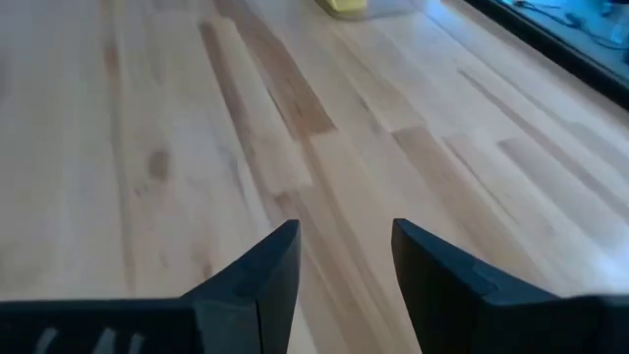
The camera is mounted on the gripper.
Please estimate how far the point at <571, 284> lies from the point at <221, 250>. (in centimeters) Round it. About 24 cm apart.
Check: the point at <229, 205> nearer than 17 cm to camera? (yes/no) No.
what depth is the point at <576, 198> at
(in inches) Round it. Looks like 11 in.
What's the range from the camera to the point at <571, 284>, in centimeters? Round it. Roughly 22 cm.
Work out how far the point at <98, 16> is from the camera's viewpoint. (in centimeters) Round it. 38 cm, roughly.
